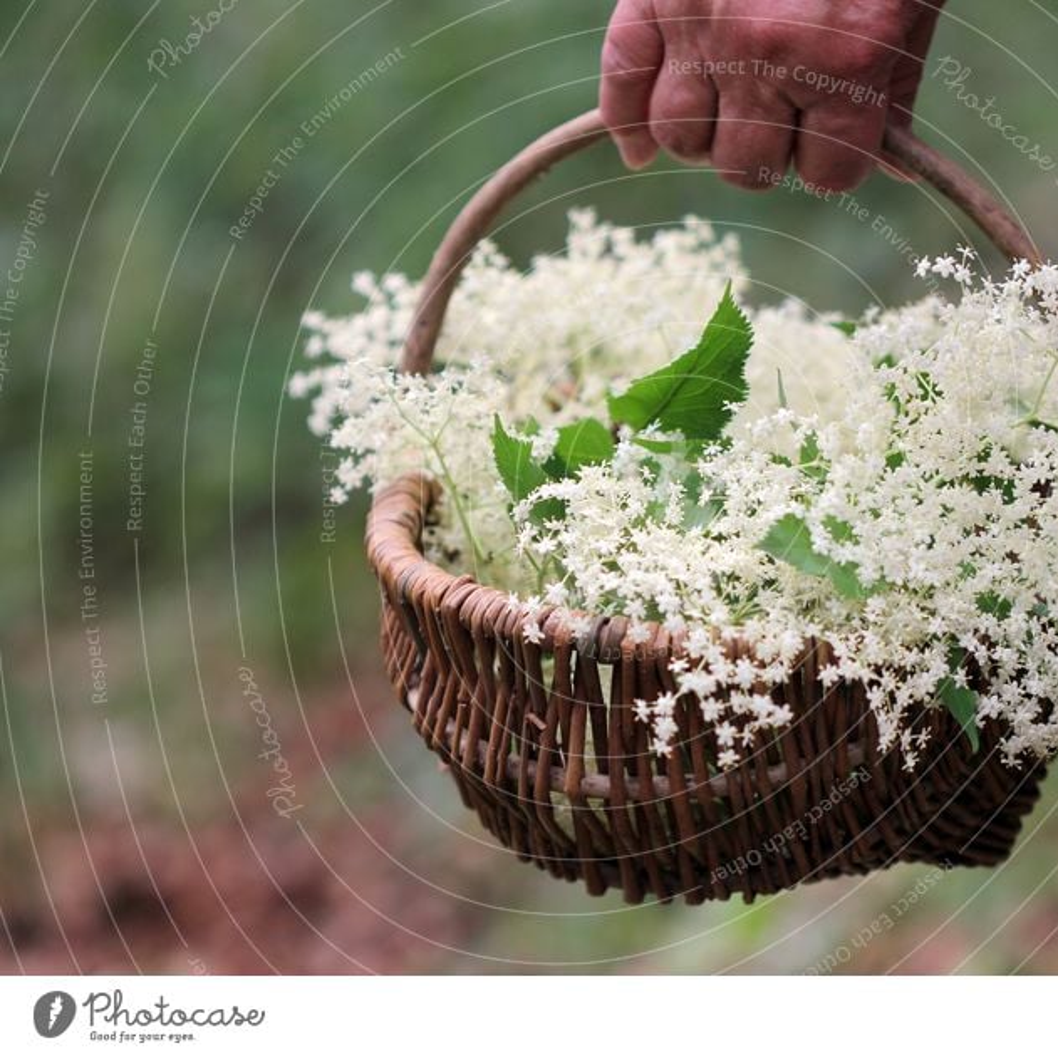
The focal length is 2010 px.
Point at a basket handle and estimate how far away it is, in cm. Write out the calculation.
Pixel: (597, 131)
Endpoints: (436, 252), (975, 181)
Size in the image = √((975 − 436)² + (252 − 181)²) = 544 px
Real size ≈ 18.1 cm
Distance = focal length × real size / size in the image = 2010 × 18.1 / 544 = 66.9 cm
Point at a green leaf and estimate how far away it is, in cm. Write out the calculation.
Pixel: (694, 381)
Endpoints: (634, 428), (750, 329)
Size in the image = √((750 − 634)² + (428 − 329)²) = 153 px
Real size ≈ 4.6 cm
Distance = focal length × real size / size in the image = 2010 × 4.6 / 153 = 60.4 cm
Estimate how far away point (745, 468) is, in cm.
57.4
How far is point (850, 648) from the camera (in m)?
0.550
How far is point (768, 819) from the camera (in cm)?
58.3
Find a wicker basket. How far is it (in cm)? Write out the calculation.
Pixel: (589, 689)
Endpoints: (408, 341), (837, 871)
Size in the image = √((837 − 408)² + (871 − 341)²) = 682 px
Real size ≈ 20.2 cm
Distance = focal length × real size / size in the image = 2010 × 20.2 / 682 = 59.5 cm
